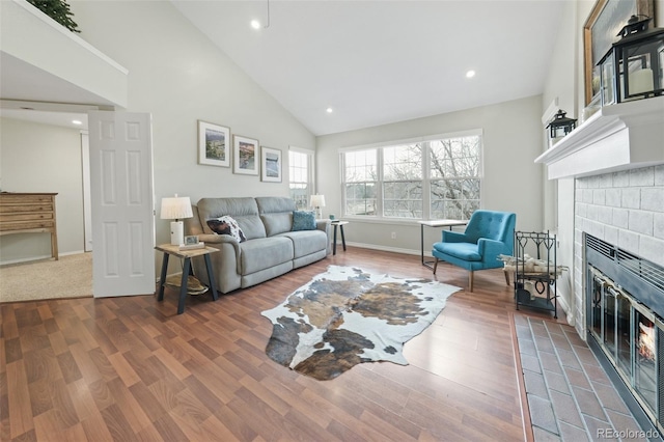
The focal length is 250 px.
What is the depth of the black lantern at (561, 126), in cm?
211.5
